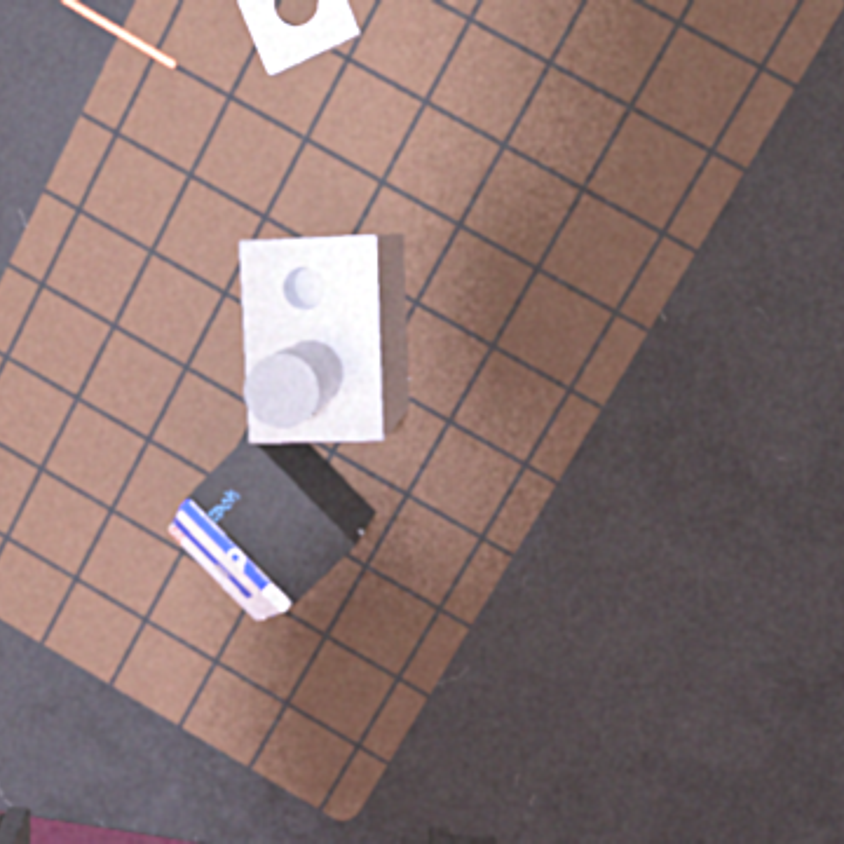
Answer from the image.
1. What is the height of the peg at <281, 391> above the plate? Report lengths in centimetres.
4.6 centimeters
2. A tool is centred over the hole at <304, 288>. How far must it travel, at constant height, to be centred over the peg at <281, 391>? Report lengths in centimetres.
2.7 centimeters
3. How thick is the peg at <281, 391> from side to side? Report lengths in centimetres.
2.2 centimeters
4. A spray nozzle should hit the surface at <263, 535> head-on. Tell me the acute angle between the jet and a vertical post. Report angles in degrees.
0 deg
